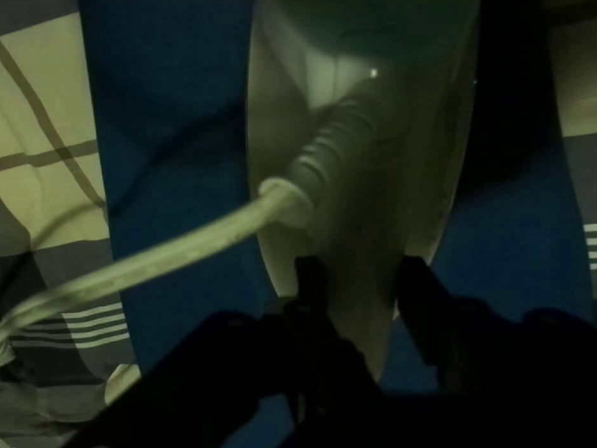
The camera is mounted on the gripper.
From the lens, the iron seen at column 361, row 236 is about 15cm away.
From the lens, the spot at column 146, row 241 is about 33cm away.
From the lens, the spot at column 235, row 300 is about 34cm away.
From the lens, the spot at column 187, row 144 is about 29cm away.
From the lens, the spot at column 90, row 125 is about 29cm away.
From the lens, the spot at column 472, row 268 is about 31cm away.
